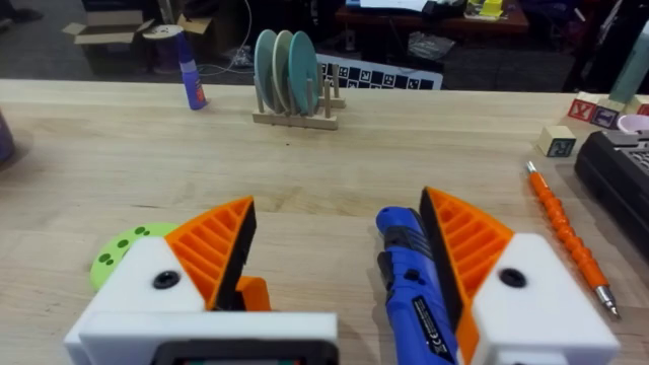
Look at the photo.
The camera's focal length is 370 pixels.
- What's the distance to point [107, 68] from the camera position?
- 3.00 m
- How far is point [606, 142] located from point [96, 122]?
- 0.68 m
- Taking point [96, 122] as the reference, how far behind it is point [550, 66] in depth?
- 2.05 m
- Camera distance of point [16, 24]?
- 3.94 m
